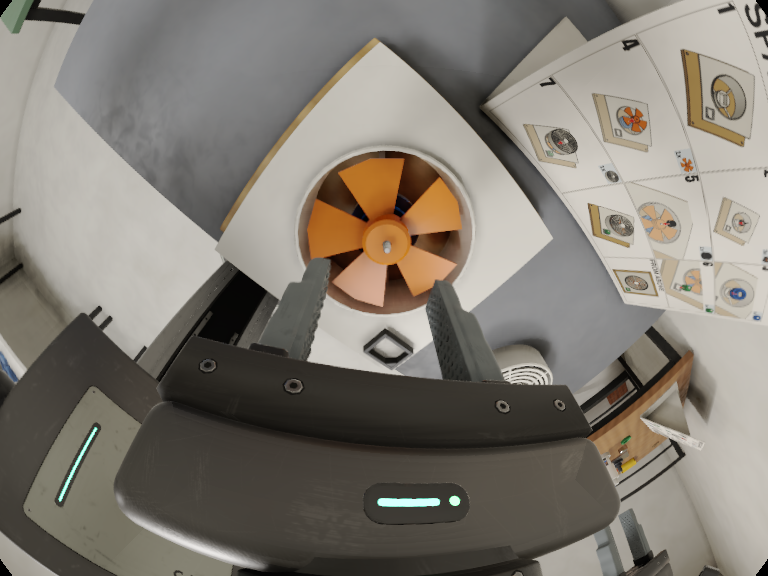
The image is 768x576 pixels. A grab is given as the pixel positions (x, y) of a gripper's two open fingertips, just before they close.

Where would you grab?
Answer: [[365, 332], [409, 362]]

